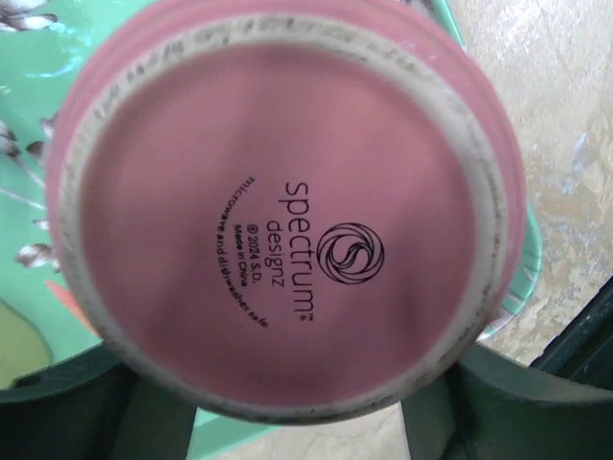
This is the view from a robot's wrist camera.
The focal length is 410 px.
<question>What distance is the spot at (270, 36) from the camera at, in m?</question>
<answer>The spot at (270, 36) sits 0.064 metres from the camera.</answer>
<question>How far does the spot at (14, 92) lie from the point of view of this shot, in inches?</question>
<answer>The distance between the lens and the spot at (14, 92) is 6.9 inches.</answer>
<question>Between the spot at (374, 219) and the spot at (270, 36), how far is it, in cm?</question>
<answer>A straight line from the spot at (270, 36) to the spot at (374, 219) would be 3.4 centimetres long.</answer>
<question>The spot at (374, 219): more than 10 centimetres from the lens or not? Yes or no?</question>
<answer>no</answer>
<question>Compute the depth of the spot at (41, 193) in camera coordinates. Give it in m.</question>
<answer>From the viewpoint of this photo, the spot at (41, 193) is 0.190 metres away.</answer>
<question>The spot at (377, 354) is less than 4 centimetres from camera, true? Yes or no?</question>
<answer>no</answer>
